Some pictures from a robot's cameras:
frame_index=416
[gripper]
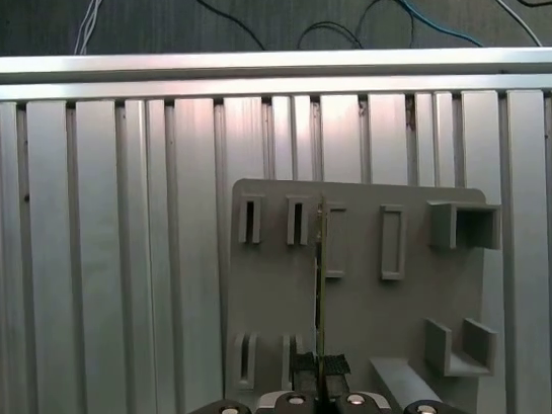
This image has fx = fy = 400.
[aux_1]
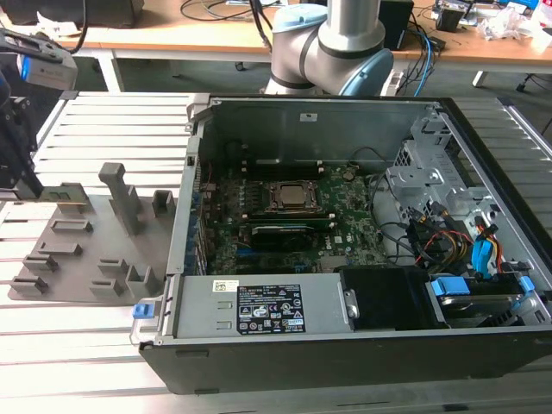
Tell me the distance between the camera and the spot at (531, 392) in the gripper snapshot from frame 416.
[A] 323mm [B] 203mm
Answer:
A
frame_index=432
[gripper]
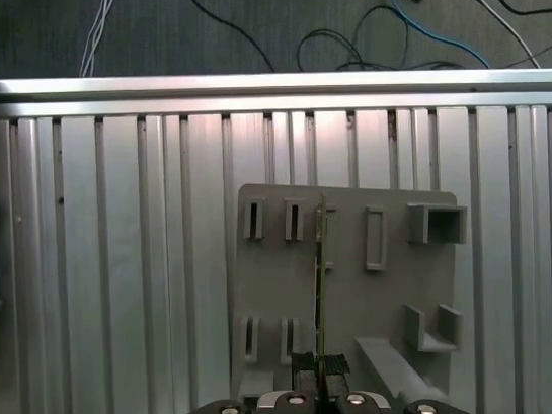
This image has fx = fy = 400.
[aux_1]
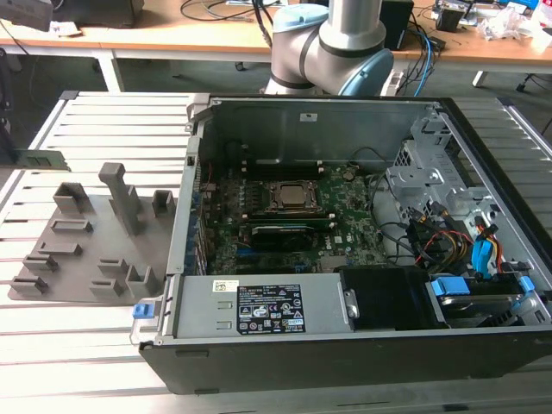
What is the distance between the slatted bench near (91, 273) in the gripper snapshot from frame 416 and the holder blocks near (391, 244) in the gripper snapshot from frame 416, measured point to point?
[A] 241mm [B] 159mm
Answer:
A
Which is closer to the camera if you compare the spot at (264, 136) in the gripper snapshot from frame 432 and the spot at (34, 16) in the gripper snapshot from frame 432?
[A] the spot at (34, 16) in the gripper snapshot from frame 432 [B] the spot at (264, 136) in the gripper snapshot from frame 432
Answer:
B
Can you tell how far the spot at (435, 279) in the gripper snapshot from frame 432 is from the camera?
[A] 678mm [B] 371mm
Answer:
B
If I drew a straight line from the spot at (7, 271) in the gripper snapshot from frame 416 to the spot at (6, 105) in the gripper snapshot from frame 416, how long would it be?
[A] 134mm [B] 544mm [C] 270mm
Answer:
A
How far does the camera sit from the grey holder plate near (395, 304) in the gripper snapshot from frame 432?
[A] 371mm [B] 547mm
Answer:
A
